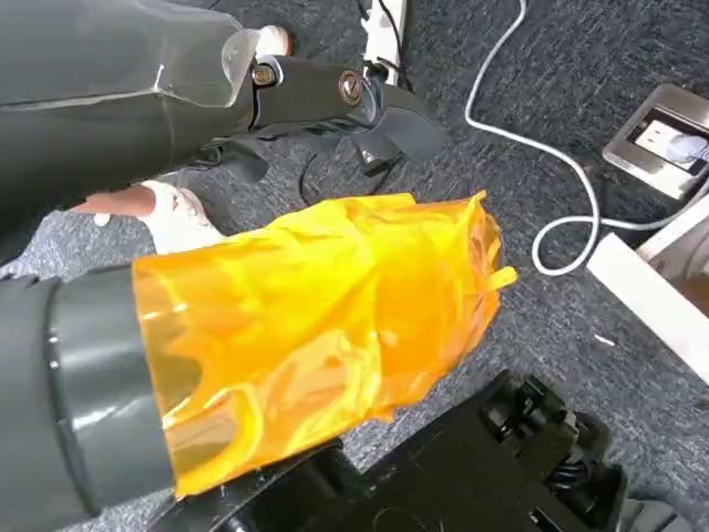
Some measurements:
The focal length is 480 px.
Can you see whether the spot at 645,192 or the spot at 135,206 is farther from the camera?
I think the spot at 135,206.
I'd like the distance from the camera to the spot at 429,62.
Its depth is about 73.9 cm.
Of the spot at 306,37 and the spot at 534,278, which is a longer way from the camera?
The spot at 306,37 sits farther back.
